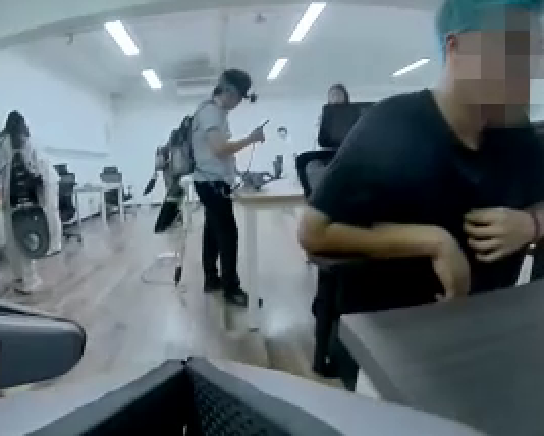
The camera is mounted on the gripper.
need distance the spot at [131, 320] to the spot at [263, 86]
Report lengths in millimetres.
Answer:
They're about 4846 mm apart.
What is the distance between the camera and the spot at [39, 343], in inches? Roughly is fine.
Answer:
It's 4 in away.
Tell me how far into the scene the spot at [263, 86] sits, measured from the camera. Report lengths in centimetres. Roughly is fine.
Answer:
Roughly 540 cm.
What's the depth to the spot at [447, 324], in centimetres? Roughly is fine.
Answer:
Its depth is about 29 cm.
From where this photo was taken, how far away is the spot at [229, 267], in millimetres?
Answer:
1967 mm from the camera.
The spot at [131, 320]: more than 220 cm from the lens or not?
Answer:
nope
